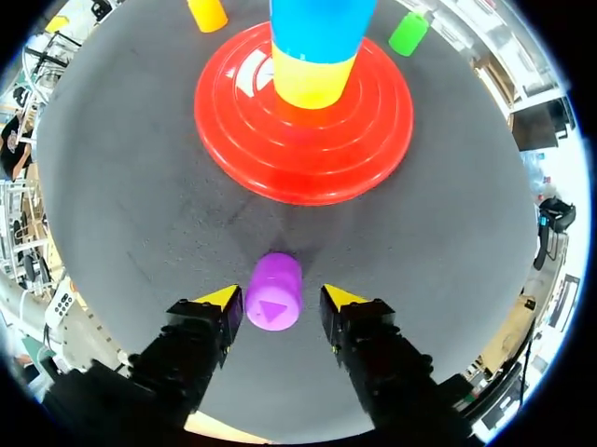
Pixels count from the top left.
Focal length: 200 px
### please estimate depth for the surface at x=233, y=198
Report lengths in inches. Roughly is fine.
6 in or so.

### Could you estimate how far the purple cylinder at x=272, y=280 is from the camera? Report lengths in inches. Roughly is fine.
The purple cylinder at x=272, y=280 sits about 4 in away.

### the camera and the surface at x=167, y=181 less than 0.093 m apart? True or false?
False.

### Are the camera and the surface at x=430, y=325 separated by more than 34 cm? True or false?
False.

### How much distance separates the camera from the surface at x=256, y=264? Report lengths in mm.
The camera is 147 mm from the surface at x=256, y=264.

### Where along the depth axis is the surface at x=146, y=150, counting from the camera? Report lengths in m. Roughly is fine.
I'd say 0.14 m.

